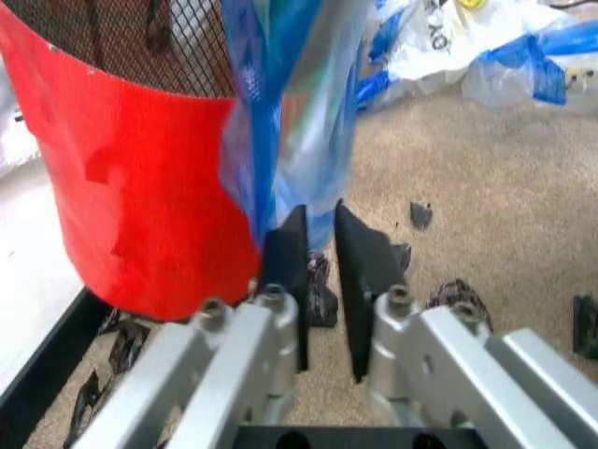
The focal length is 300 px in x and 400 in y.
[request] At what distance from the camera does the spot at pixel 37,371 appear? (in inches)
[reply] About 13.5 inches from the camera.
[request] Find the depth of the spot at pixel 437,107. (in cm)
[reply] 58.7 centimeters from the camera.
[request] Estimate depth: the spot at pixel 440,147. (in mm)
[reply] Close to 508 millimeters.
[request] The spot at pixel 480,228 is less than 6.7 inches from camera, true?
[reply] No.
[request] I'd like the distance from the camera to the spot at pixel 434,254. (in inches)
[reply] I'd say 14.7 inches.
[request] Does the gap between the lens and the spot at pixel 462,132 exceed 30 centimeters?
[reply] Yes.
